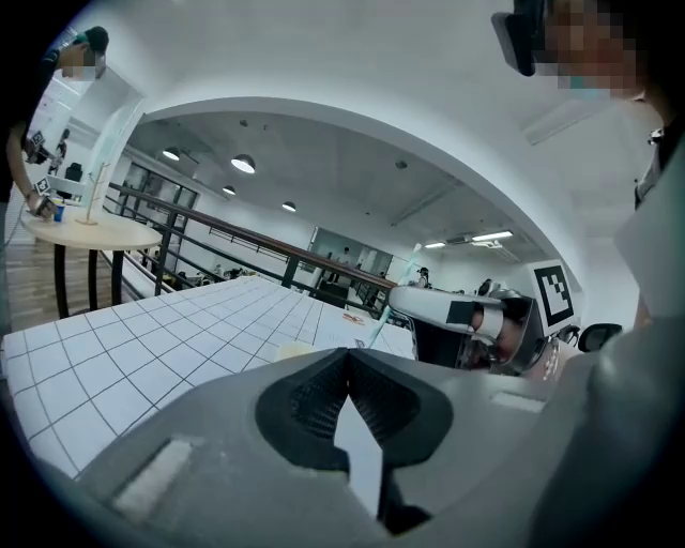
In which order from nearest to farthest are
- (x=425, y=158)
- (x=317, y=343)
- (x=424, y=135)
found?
(x=317, y=343), (x=424, y=135), (x=425, y=158)

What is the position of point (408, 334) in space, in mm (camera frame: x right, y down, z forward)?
(360, 354, 847)

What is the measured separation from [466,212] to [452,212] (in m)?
0.382

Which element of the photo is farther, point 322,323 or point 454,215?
point 454,215

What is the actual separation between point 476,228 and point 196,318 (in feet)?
18.185

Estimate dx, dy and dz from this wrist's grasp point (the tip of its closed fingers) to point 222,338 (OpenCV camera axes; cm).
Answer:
(-27.6, 9.3, 18.0)

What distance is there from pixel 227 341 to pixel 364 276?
0.884 meters

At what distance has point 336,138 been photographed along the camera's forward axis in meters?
2.859

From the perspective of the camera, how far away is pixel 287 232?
5683mm

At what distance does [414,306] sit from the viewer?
0.478ft

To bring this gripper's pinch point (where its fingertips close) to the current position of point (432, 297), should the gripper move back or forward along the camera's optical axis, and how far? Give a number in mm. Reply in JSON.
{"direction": "forward", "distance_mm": 30}

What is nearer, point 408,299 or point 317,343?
point 408,299

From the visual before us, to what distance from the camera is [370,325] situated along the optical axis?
790 millimetres

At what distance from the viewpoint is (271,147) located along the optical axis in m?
3.581

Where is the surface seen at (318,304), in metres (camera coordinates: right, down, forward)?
(-0.134, 0.167, 0.816)

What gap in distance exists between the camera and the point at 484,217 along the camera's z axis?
10.526ft

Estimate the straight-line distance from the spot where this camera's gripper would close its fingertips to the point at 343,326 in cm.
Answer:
56.9

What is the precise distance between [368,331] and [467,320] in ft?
2.058

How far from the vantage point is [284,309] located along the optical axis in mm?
588

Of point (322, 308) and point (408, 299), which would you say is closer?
point (408, 299)

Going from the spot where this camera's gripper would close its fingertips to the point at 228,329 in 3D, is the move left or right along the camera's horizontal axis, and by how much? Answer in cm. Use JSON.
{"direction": "left", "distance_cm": 28.8}

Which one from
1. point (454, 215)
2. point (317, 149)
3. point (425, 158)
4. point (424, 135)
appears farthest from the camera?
point (454, 215)

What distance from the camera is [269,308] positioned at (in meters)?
0.541

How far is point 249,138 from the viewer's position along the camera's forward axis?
10.319 ft

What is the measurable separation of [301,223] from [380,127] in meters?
4.978

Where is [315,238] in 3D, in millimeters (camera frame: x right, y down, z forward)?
(-1062, -1232, 5742)

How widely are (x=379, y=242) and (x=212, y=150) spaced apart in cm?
653.1
